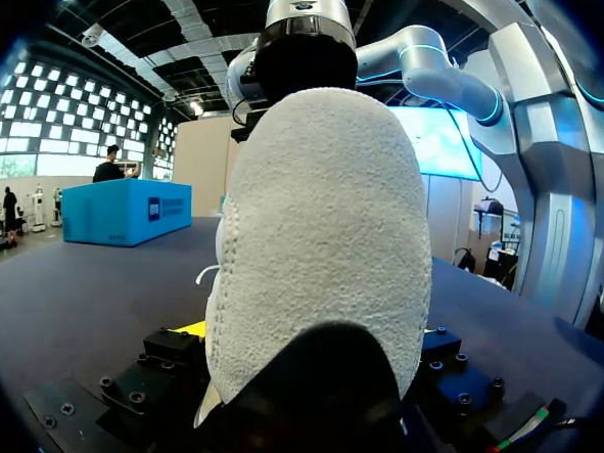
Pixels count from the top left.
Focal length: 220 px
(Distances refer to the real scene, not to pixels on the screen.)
**Question:** distance from pixel (433, 301) to pixel (341, 154)?
**Answer:** 22.5 cm

**Question:** Okay, pixel (174, 82) versus pixel (458, 163): which one's closer to the camera?
**Answer:** pixel (458, 163)

**Question:** Which has the lower depth value, pixel (456, 301) or pixel (483, 236)?
**Answer:** pixel (456, 301)

**Question:** Which has the larger depth value, pixel (433, 301) or pixel (435, 89)?
**Answer:** pixel (435, 89)

**Question:** Work out how far pixel (341, 154) is from the camera's viewpoint.
**Answer:** 6.1 cm

**Question:** Determine the distance from pixel (456, 301) to pixel (435, 89).
**Answer:** 42.5 cm

